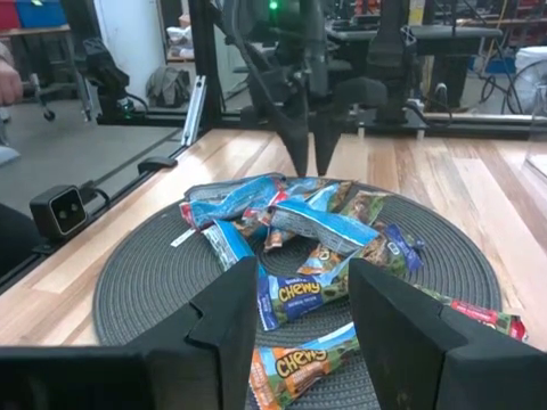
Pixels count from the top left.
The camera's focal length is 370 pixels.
The camera is separated from point (318, 183) by 0.453 metres.
In the real scene, point (342, 99) and point (318, 183) are separated by 0.102 metres, point to point.
In the comparison between point (194, 322) and point (132, 195), the closer to the camera is point (194, 322).
Depth-wise, point (342, 99) exceeds point (304, 334) by 0.143 metres.
From the lens, point (17, 285) is about 0.353 metres away.
Point (432, 240) lies at roughly 0.382 metres from the camera.
The 3D distance between point (304, 334) and point (132, 195) comes to 0.357 metres.
